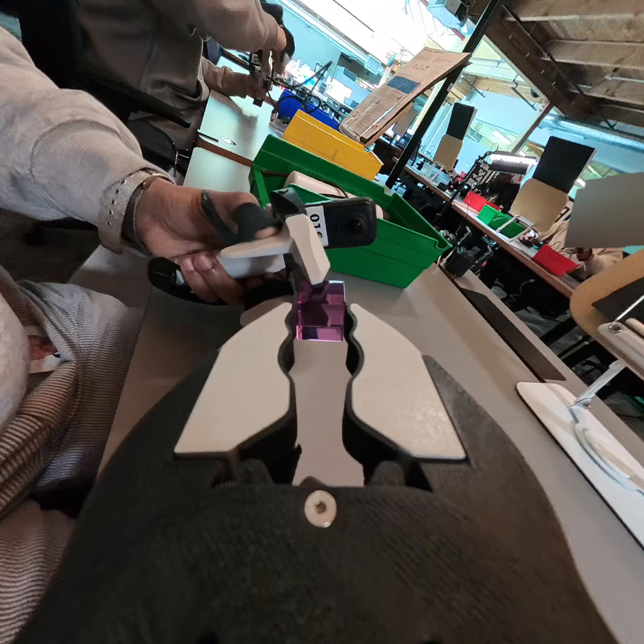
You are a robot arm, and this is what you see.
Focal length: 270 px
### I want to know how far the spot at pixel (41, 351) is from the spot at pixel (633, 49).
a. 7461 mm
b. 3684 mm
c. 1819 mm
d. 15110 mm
a

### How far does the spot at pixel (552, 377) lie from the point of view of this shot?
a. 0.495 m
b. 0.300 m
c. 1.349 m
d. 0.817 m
a

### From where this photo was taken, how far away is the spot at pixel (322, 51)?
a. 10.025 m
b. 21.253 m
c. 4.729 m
c

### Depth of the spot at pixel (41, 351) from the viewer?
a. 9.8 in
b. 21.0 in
a

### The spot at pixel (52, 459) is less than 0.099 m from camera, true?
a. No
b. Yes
a

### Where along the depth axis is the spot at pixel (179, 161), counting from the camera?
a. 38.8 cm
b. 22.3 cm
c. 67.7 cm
c

